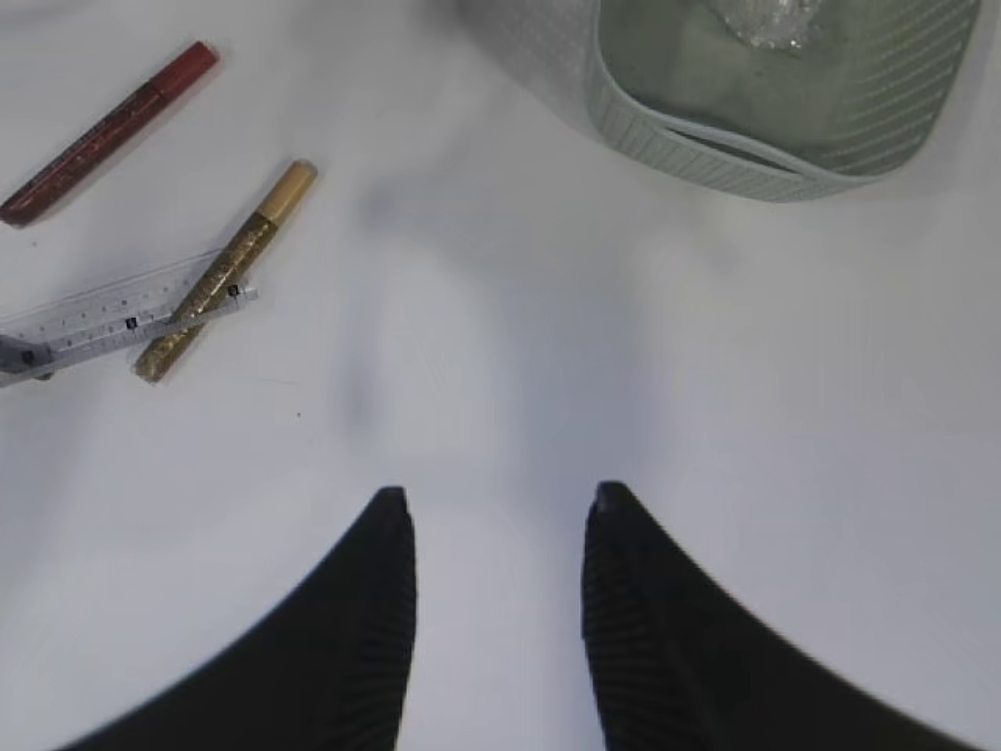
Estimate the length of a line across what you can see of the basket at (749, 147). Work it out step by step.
Actual span ≈ 14.8 cm
Edges: (588, 100), (945, 100)
Apparent span = 945 - 588 = 357 px
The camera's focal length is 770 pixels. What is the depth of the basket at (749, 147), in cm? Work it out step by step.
Depth = focal length * actual span / apparent span = 770 * 14.8 / 357 = 31.9 cm
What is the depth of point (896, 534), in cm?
39.2
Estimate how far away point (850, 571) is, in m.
0.39
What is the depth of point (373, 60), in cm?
40.0
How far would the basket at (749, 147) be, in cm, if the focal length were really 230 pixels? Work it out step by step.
Depth = focal length * actual span / apparent span = 230 * 14.8 / 357 = 9.5 cm
